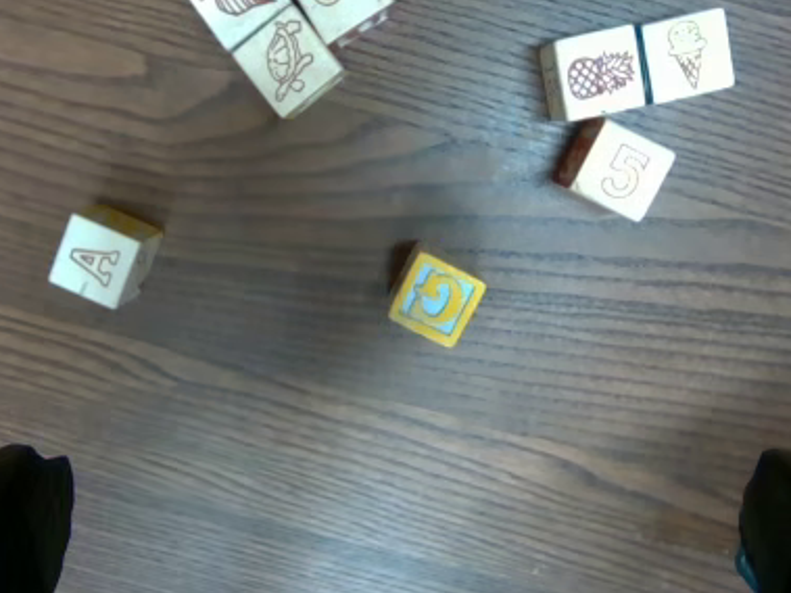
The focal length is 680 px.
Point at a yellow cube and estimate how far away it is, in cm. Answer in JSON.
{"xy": [441, 291], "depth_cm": 26.5}
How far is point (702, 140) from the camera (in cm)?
28.2
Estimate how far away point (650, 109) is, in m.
0.281
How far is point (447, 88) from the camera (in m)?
0.281
